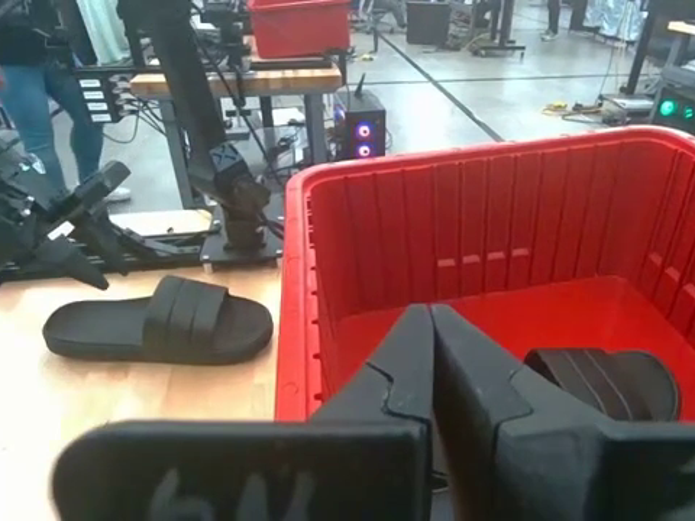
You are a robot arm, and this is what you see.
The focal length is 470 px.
Which sits closer to the camera, point <559, 362> or the table at <9, 413>, in this frame?
[a] point <559, 362>
[b] the table at <9, 413>
a
Which sits closer to the camera, point <48, 44> or point <365, 196>, in this frame?
[a] point <48, 44>
[b] point <365, 196>
b
Which sits closer to the camera, point <35, 183> or point <257, 73>, in this frame?
[a] point <257, 73>
[b] point <35, 183>
b
Which sits closer to the camera, point <491, 284> or point <280, 366>, in this frame?
[a] point <280, 366>
[b] point <491, 284>
a
